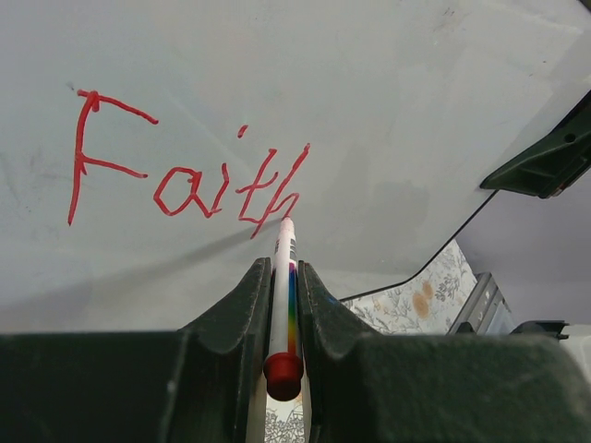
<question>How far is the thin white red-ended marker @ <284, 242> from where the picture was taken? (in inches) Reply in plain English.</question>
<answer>That's 6.7 inches.</answer>
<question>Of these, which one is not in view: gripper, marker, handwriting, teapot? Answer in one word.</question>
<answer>Teapot</answer>
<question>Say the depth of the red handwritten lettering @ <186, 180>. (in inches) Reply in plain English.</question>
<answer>Maybe 6.2 inches.</answer>
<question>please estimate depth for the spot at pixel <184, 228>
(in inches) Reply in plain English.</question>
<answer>Maybe 7.0 inches.</answer>
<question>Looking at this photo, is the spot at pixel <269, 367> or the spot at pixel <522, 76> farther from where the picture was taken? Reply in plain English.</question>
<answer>My answer is the spot at pixel <522, 76>.</answer>
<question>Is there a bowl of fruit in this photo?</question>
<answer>No, there isn't.</answer>
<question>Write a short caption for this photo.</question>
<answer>A gripper holds a marker against a pale surface while writing on it.</answer>
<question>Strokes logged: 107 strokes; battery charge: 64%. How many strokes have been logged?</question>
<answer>107 strokes</answer>
